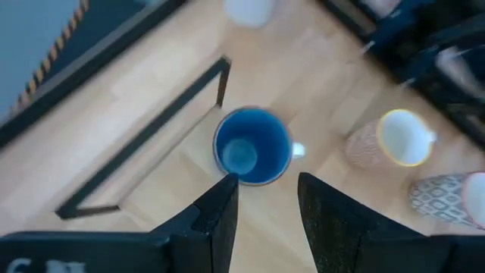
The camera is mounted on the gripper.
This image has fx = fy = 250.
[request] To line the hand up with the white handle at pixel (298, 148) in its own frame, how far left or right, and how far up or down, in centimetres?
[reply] Shift 8.5 cm to the right and 10.9 cm down.
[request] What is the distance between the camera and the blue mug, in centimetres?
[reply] It's roughly 33.9 cm from the lens.
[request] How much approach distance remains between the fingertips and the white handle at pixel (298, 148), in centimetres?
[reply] About 30.9 cm.
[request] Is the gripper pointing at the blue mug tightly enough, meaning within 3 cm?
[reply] Nope.
